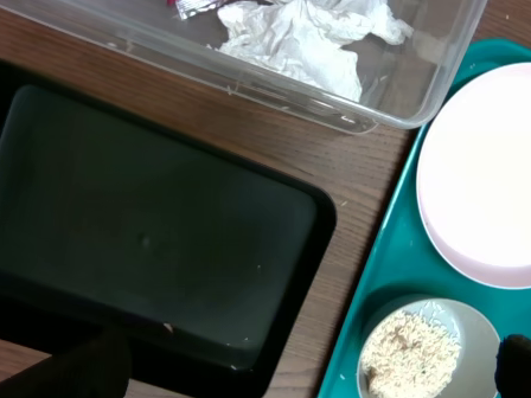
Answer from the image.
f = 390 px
measured fingertip distance to the black tray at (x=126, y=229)	264 millimetres
